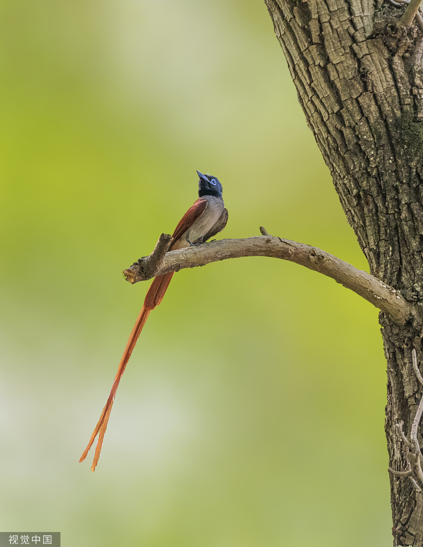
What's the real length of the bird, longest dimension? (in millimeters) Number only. 400
